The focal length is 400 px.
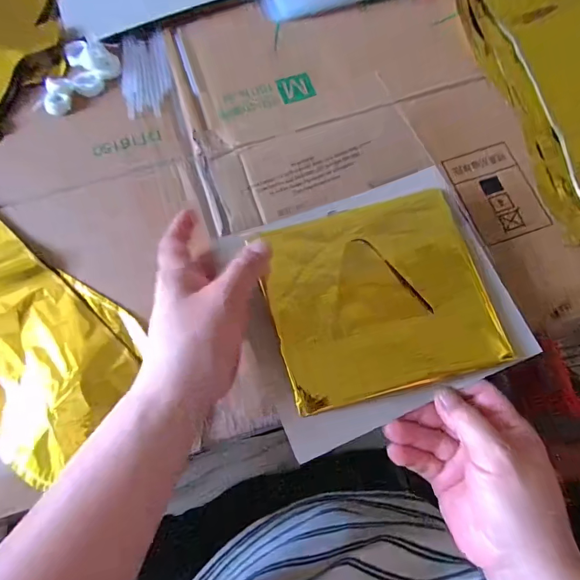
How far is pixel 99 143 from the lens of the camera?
0.383 m

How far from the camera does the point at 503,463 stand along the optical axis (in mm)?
231

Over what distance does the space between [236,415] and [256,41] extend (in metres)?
0.370

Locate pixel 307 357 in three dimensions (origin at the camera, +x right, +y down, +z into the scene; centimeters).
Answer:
(1.1, 4.4, 26.5)

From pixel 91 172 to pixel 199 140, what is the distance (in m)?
0.103

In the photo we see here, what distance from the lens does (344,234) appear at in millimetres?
303

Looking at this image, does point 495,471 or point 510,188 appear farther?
point 510,188

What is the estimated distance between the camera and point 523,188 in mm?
357

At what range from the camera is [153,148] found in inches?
15.03

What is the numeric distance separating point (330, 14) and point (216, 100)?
156mm

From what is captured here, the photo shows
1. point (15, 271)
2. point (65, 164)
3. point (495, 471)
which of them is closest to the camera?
point (495, 471)

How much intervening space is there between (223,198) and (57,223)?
0.144 m

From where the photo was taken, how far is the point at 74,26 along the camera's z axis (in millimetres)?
418

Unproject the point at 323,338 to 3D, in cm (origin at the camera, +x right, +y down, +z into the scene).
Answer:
(2.2, 3.2, 27.0)

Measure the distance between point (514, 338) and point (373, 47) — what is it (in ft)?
1.011

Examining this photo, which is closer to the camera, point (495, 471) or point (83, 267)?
point (495, 471)

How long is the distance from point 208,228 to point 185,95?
0.153 metres

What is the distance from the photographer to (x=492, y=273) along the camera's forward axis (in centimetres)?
30.0

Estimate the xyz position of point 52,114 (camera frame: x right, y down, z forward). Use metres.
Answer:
(-0.231, -0.171, 0.392)

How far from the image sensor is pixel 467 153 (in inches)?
14.59

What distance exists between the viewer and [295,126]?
37.9 cm

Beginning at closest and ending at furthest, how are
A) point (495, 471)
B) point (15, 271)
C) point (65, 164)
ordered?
point (495, 471) < point (15, 271) < point (65, 164)

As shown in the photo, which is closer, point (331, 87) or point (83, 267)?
point (83, 267)
